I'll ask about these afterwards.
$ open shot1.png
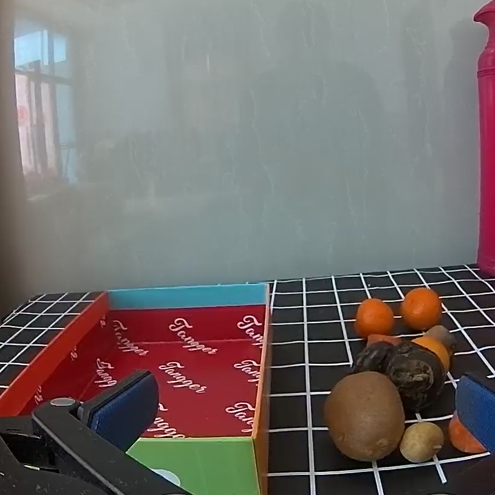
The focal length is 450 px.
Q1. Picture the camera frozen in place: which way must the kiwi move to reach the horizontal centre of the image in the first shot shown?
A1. left

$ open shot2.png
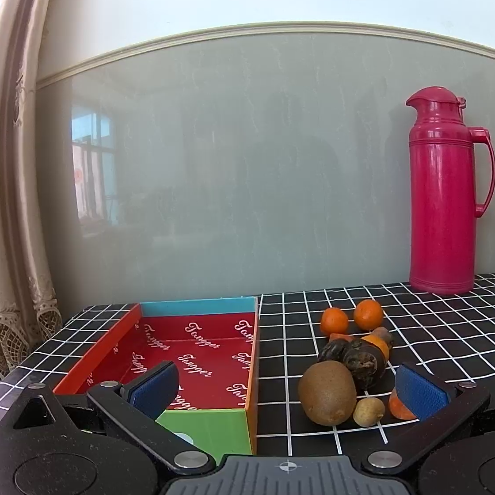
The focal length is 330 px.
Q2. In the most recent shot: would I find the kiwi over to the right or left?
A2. right

